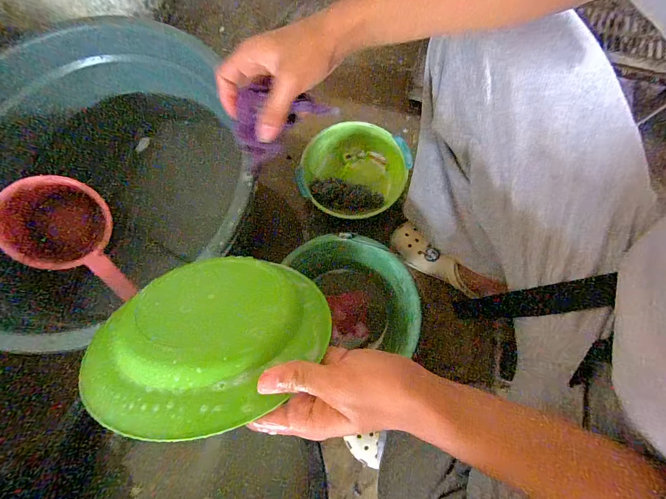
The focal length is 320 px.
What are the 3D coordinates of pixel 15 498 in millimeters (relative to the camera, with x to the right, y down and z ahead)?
(-386, 303, 387)

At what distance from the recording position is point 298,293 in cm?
33.0

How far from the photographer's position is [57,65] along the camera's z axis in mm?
542

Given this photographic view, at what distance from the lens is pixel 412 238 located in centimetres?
63.4

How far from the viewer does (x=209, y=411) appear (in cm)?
21.9

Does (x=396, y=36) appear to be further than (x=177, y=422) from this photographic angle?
Yes

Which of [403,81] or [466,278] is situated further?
[403,81]

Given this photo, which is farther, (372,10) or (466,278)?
(466,278)

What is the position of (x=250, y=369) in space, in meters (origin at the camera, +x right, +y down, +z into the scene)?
(-0.062, 0.090, 0.240)

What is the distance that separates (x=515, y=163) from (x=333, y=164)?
0.410 m

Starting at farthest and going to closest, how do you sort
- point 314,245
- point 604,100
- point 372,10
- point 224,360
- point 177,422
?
point 314,245 > point 604,100 > point 372,10 > point 224,360 > point 177,422

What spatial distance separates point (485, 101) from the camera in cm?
35.2

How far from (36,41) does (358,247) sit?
2.029ft

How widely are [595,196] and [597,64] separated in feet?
0.446

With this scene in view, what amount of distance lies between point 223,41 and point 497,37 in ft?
2.917

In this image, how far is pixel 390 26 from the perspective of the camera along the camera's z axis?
0.321 metres

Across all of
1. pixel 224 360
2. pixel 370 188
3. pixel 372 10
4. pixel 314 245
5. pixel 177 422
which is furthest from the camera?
pixel 370 188

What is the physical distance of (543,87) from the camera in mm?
333

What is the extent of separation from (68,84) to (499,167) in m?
0.714

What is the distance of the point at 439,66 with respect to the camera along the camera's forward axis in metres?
0.383

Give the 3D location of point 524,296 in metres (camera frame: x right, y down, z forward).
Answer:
(0.229, 0.056, 0.380)

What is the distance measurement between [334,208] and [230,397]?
44.8cm

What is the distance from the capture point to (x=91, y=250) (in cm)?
51.7
